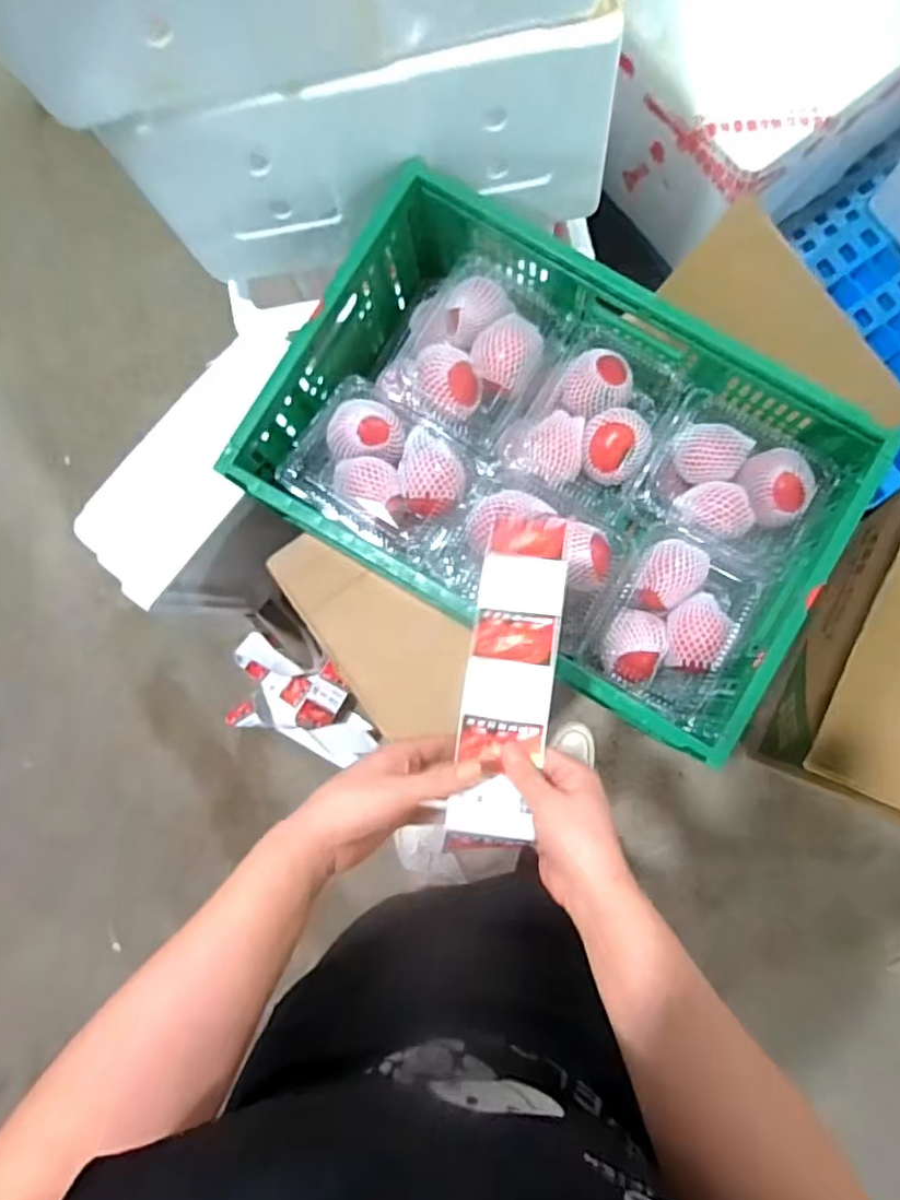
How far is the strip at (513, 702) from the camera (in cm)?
48.6
